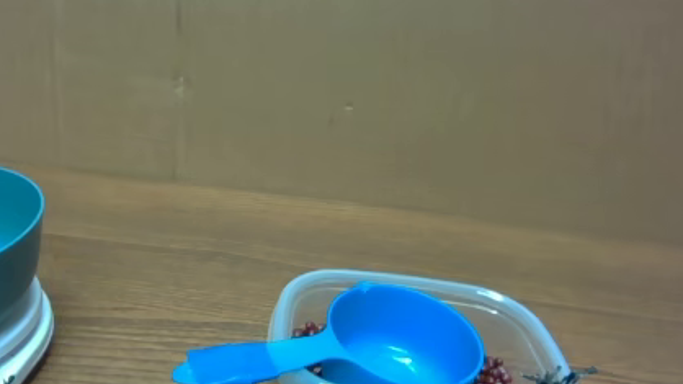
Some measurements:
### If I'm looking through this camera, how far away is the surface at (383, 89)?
About 57.7 cm

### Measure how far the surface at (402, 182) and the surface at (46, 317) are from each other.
About 40.1 cm

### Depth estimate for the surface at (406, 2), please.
About 54.6 cm

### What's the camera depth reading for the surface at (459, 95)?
About 58.0 cm

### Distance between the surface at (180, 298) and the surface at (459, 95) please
About 35.5 cm

